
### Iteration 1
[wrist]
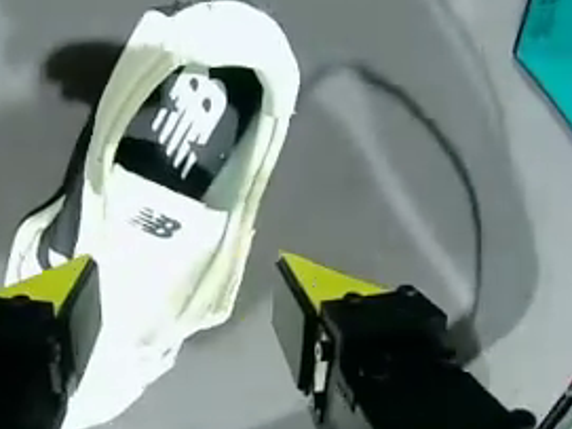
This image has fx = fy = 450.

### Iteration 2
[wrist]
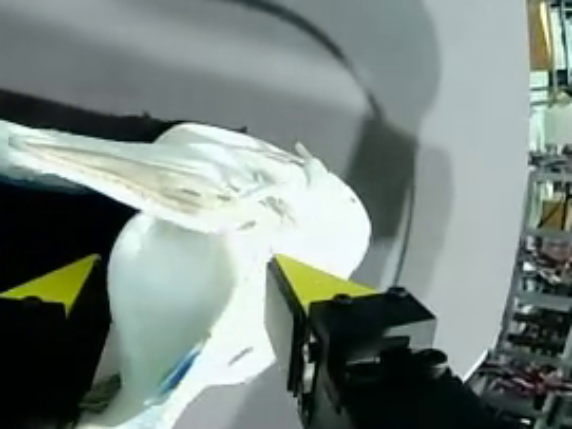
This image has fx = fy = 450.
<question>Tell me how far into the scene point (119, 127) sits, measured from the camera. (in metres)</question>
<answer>0.189 meters.</answer>
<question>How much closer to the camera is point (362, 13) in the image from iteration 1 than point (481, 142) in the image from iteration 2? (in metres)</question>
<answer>0.249 meters.</answer>
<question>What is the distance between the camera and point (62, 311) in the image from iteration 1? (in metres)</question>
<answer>0.082 meters.</answer>
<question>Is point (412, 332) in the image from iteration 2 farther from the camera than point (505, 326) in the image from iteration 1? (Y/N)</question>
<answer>N.</answer>
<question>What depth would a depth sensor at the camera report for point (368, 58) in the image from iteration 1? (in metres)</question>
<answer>0.297 meters.</answer>
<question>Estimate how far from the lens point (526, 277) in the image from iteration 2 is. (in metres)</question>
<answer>2.119 meters.</answer>
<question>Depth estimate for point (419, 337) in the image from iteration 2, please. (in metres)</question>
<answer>0.091 meters.</answer>
